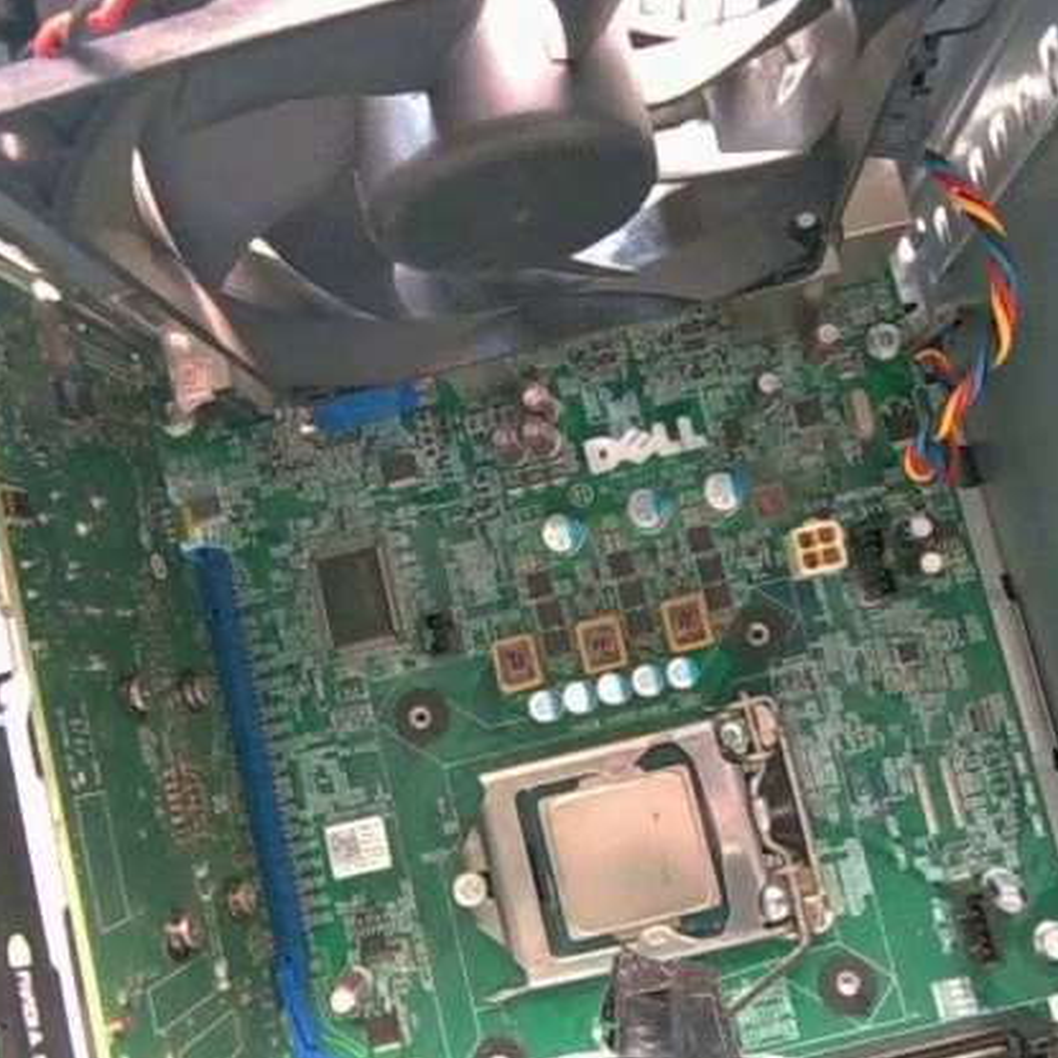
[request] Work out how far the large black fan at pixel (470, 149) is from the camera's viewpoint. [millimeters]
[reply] Approx. 112mm
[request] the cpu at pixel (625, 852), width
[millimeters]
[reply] Approx. 32mm
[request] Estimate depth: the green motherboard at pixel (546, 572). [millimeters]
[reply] Approx. 222mm
